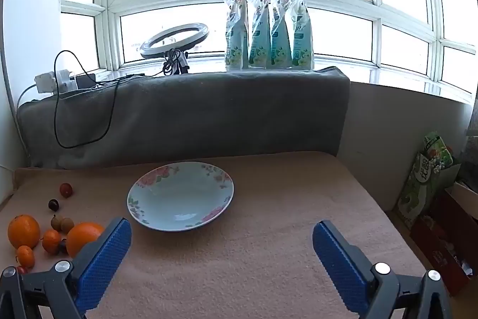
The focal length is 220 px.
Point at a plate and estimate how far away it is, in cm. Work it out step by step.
Position in the image: (180, 196)
Edge pixels: (127, 205), (234, 187)
Apparent span = sqrt((234 - 127)^2 + (205 - 187)^2) = 109 px
Real span: about 17.8 cm
Distance from the camera = focal length * real span / apparent span = 220 * 17.8 / 109 = 35.9 cm
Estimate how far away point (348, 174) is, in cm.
40.1
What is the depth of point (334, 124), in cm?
44.0
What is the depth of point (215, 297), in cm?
21.5
